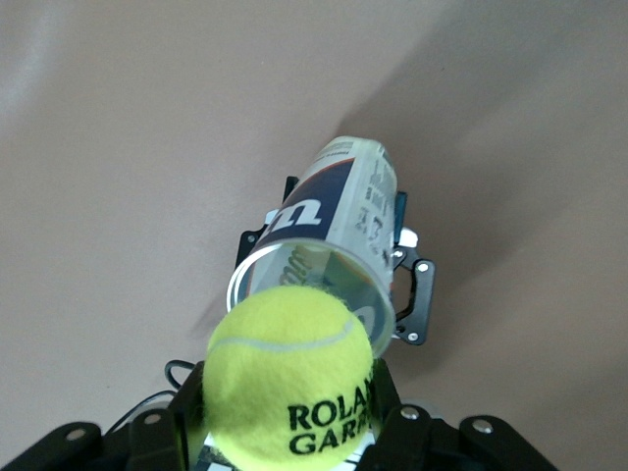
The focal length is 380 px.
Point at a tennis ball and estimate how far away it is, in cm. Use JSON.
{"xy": [287, 373], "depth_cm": 11.6}
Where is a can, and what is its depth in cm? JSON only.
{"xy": [326, 240], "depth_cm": 15.9}
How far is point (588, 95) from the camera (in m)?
0.30
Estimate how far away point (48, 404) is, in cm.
59.7
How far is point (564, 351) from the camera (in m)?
0.41
